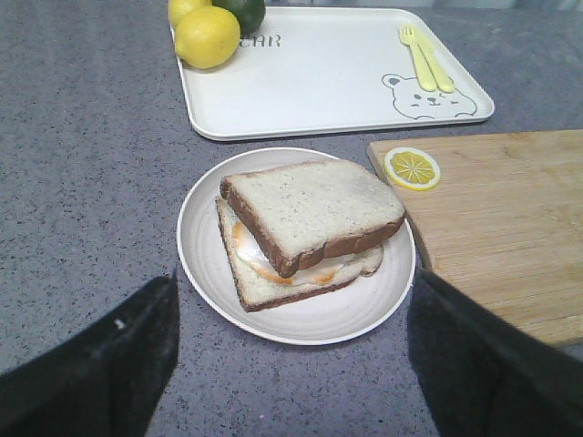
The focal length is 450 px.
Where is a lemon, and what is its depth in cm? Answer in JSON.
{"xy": [412, 167], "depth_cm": 46.1}
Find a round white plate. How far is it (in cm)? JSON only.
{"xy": [337, 316], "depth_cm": 35.1}
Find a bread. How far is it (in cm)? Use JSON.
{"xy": [308, 213], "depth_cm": 34.9}
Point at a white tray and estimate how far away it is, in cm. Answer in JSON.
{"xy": [322, 70], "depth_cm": 58.9}
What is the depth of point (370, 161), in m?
0.484
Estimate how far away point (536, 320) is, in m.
0.367
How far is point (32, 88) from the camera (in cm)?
47.5
